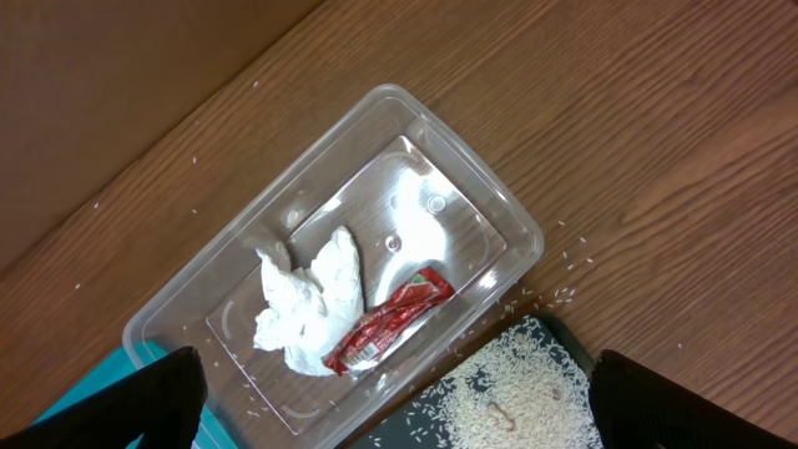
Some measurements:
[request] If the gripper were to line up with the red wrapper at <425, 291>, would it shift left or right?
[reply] right
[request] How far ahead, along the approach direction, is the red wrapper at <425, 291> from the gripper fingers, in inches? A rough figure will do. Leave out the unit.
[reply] 10
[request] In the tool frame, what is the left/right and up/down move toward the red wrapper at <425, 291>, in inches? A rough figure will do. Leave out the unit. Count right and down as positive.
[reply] 1, 6
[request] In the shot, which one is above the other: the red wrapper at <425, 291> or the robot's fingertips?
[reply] the red wrapper at <425, 291>
